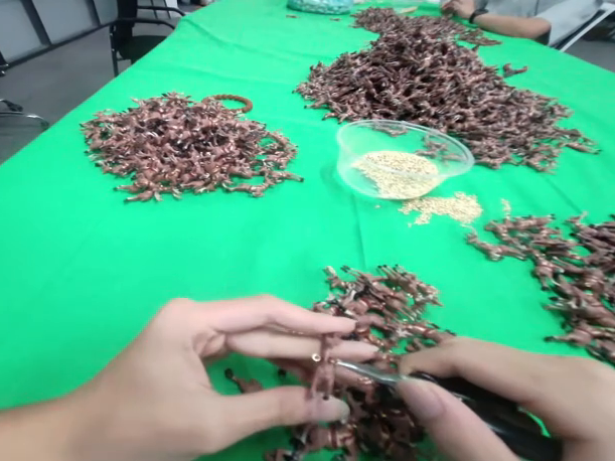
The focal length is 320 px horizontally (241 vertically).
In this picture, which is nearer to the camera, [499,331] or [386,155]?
[499,331]

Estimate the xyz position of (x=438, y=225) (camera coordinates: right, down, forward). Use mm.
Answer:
(131, -8, 353)

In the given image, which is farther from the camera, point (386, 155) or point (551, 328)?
point (386, 155)

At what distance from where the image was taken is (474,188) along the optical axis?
41.7cm

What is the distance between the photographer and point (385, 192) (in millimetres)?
372

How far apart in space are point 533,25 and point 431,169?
53.23 inches

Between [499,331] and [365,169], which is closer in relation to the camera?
[499,331]

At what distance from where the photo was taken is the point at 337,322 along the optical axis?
16.6 centimetres

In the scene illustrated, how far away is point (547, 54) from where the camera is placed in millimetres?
1033

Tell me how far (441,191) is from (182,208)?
0.30m

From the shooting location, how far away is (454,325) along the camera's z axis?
0.27 metres

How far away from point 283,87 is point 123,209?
0.46 m

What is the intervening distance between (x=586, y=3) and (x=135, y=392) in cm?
186.0

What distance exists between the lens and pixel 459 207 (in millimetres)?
379

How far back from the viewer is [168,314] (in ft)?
0.47

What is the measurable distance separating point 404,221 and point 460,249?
59 mm

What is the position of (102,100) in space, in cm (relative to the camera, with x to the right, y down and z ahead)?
(-31.7, -26.9, 42.7)

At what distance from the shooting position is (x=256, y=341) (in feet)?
0.53

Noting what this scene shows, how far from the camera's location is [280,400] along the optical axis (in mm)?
152

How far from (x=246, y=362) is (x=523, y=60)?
1.24 m

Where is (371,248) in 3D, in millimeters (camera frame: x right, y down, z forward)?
(56, 20, 311)
